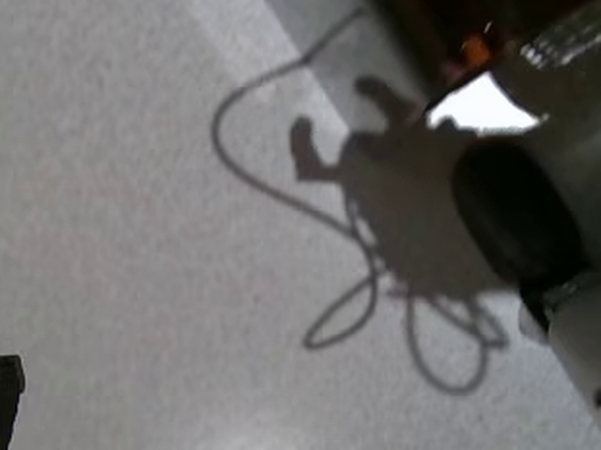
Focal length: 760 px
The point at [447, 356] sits 60.7 centimetres from the camera.
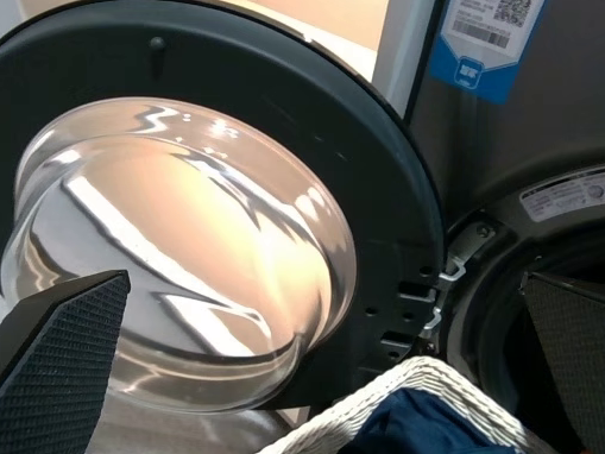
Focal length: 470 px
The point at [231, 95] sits 29.3 centimetres from the camera.
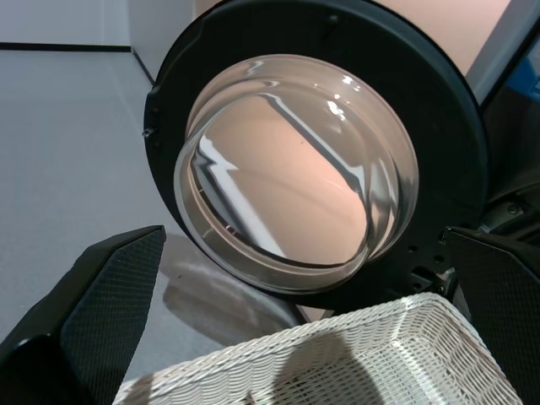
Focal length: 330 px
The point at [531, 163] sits 32.7 centimetres from the camera.
